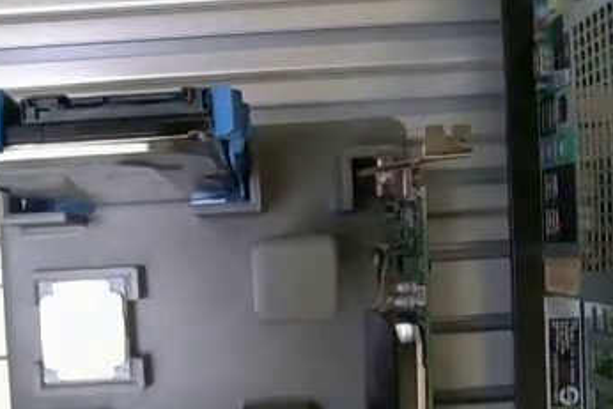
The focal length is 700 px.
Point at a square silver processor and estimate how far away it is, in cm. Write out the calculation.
Position in the image: (84, 303)
Endpoints: (87, 269), (91, 384)
Span in pixels = √((91 - 87)² + (384 - 269)²) = 115 px
Physical span ≈ 5.9 cm
Distance from the camera = focal length · physical span / span in pixels = 700 · 5.9 / 115 = 35.9 cm
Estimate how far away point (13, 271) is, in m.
0.371
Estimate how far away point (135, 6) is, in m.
0.378
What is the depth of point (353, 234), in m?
0.367
